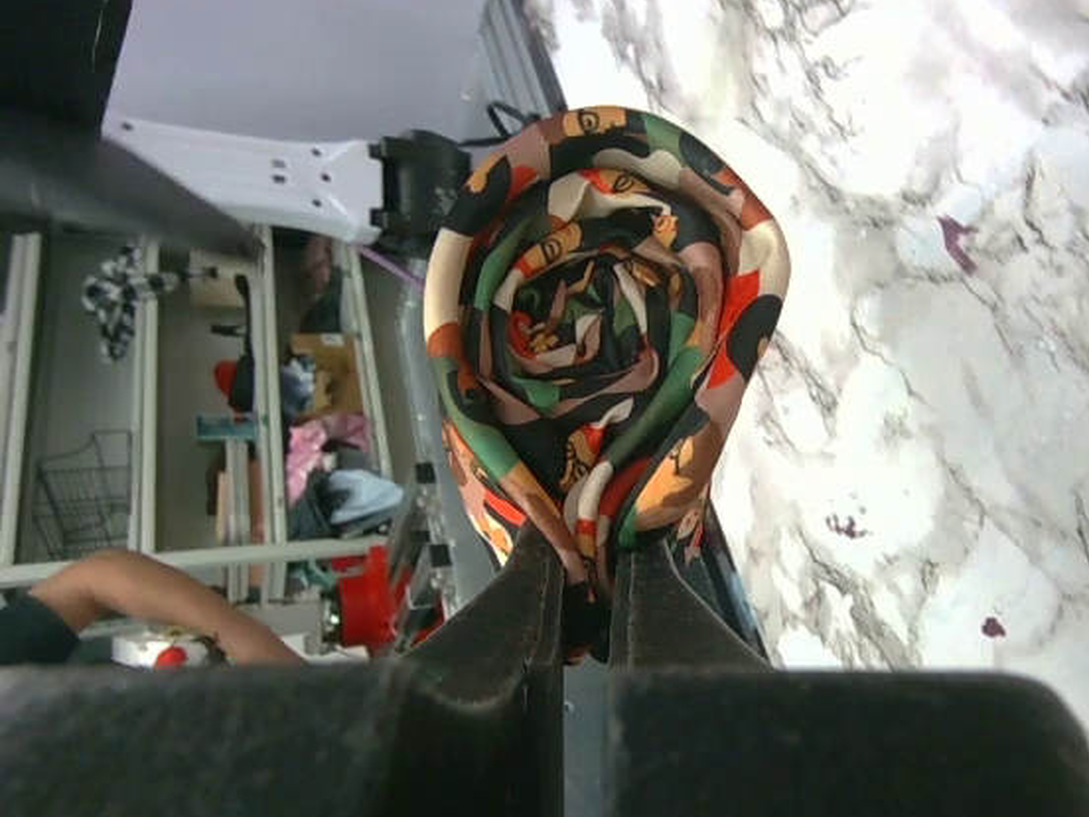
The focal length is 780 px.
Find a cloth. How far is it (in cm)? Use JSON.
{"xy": [606, 283], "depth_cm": 14.0}
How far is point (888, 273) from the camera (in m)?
0.329
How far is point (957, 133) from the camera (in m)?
0.296
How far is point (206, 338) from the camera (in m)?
2.498
